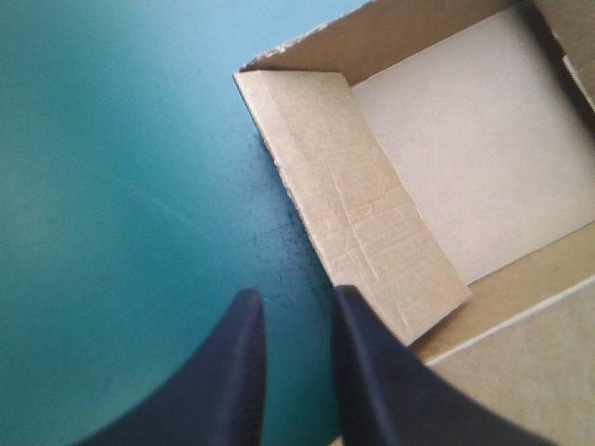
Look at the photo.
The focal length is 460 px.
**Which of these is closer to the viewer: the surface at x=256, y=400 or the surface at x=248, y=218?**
In the comparison between the surface at x=256, y=400 and the surface at x=248, y=218, the closer to the camera is the surface at x=256, y=400.

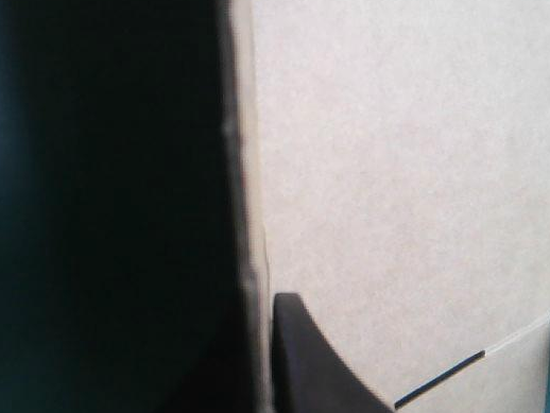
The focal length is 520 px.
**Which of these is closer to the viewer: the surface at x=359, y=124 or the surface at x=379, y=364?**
In the comparison between the surface at x=359, y=124 and the surface at x=379, y=364, the closer to the camera is the surface at x=359, y=124.

